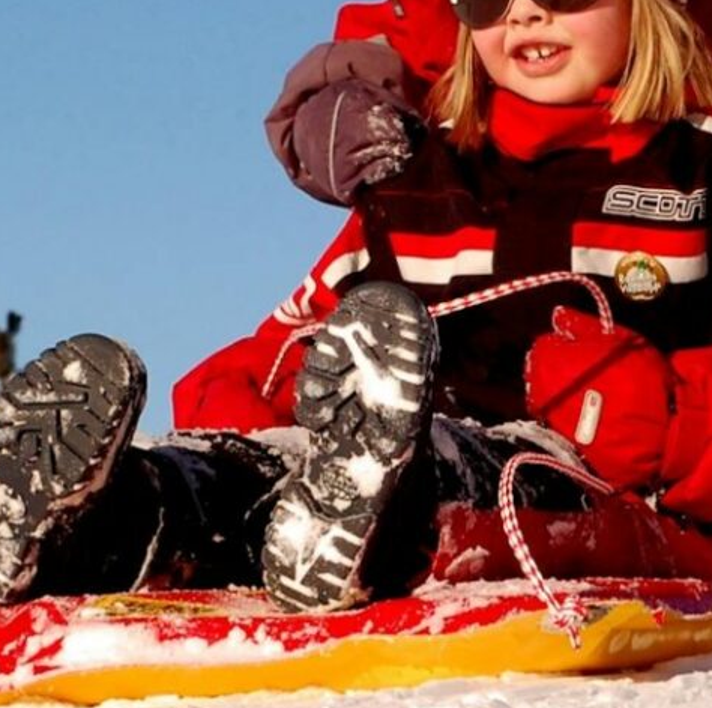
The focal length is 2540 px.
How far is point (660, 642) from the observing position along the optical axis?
377 cm

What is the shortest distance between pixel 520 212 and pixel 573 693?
1.17 metres

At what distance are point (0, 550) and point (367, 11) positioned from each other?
168 centimetres

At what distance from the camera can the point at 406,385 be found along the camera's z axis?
3513 mm

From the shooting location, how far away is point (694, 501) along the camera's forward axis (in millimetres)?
3990

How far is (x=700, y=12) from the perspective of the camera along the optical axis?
477 centimetres

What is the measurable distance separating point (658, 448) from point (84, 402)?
3.00ft

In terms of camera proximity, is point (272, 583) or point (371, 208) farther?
point (371, 208)

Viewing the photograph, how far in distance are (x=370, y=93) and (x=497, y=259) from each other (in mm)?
493

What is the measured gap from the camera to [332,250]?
4.68 m

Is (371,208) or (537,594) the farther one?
(371,208)

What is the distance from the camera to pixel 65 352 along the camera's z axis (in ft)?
12.1

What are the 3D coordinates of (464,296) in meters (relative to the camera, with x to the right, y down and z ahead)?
(0.18, -0.09, 4.18)

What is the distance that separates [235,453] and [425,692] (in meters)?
0.73

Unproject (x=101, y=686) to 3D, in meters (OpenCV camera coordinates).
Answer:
(-0.37, 0.48, 3.75)

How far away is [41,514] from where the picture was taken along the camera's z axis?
3.77 metres

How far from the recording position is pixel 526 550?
3.74m

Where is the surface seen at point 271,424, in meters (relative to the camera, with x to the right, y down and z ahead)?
(-0.15, 0.12, 4.49)

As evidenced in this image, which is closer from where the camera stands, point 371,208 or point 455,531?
point 455,531

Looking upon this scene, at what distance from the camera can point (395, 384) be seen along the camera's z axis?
11.5 ft

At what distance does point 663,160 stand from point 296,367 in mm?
816
